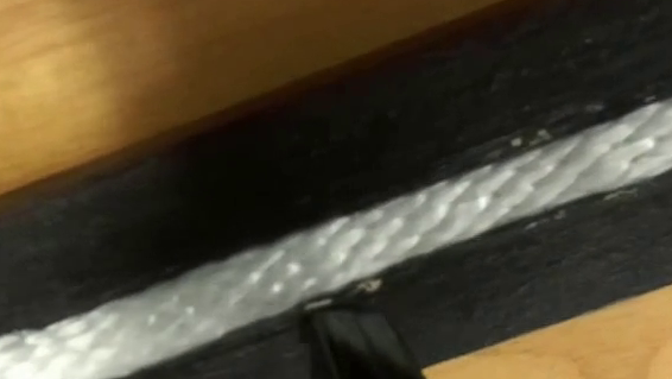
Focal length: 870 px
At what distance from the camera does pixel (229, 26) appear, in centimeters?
Roughly 21.9 cm
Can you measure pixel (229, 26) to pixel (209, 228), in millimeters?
Roughly 64 mm
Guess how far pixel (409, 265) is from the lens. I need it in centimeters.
Roughly 18.8 cm
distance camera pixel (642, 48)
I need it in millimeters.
Roughly 183 mm
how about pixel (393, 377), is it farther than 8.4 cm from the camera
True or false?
True
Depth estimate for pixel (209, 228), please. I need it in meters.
Roughly 0.177 m
